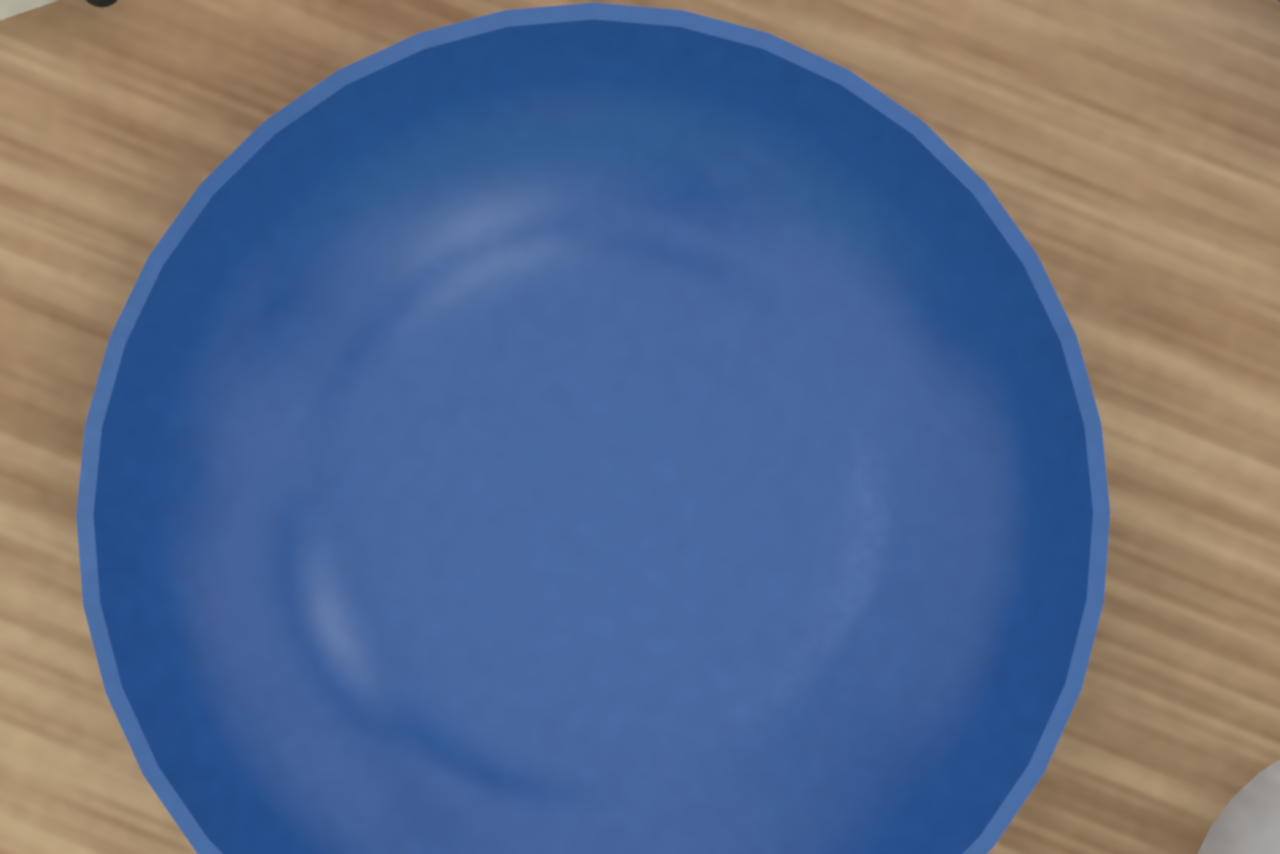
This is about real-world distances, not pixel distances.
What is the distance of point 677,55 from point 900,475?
89mm

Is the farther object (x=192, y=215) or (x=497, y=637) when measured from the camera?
(x=497, y=637)

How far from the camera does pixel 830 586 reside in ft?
1.40

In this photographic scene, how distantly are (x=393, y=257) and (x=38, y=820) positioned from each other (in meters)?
0.13

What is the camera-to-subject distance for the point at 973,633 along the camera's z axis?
1.351ft

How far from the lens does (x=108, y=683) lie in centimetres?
39.0

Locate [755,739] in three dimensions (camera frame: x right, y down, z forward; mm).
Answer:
(22, 59, 424)

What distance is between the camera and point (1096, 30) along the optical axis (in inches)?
17.23

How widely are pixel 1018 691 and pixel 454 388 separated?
0.12m

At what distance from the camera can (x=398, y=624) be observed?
1.398 ft

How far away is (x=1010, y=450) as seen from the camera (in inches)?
16.14

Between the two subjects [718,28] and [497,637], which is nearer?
[718,28]

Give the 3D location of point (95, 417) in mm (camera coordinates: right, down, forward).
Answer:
(-94, -2, 392)

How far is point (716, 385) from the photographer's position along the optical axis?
16.90 inches

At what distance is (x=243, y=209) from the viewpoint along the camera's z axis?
40.2 cm

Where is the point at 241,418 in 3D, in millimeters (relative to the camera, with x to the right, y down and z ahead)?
(-73, -2, 417)

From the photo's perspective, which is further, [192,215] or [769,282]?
[769,282]

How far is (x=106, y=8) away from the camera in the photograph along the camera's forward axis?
1.431 feet

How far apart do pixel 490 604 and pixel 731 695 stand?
49 millimetres

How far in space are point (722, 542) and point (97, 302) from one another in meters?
0.13
